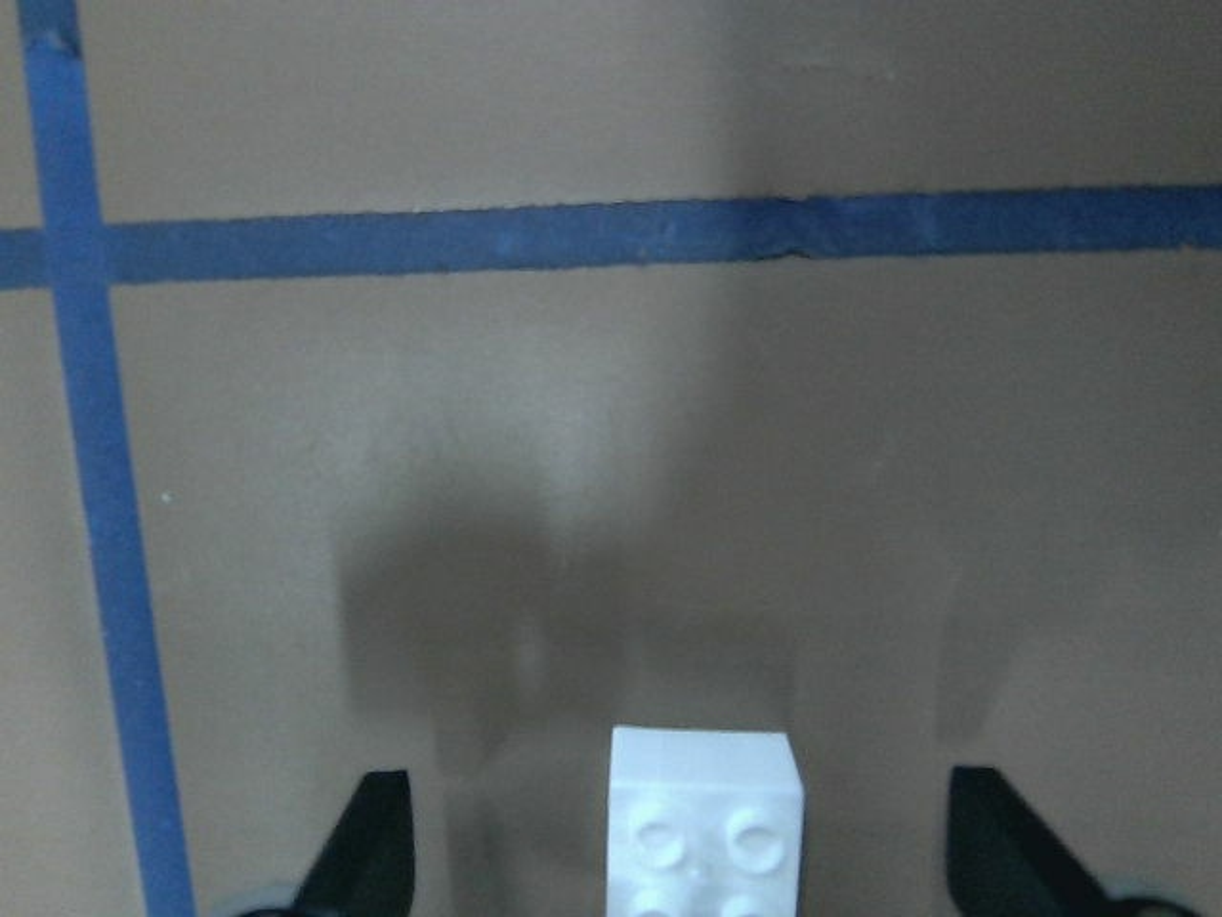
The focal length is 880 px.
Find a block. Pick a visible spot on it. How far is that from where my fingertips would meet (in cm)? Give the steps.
Where the fingertips would meet: pixel (684, 779), depth ≈ 16.0 cm
Block: pixel (705, 820), depth ≈ 14.0 cm
Ahead = object depth − fingertip depth = 14.0 − 16.0 = -2.0 cm
Right of the fingertips ≈ 0.2 cm
Down from the fingertips ≈ -0.1 cm
Straight-line distance = √(ahead² + right² + down²) = √((-2.0)² + 0.2² + (-0.1)²) = 2.0 cm
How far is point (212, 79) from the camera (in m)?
0.141
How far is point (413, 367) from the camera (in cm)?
14.9
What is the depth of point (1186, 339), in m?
0.144
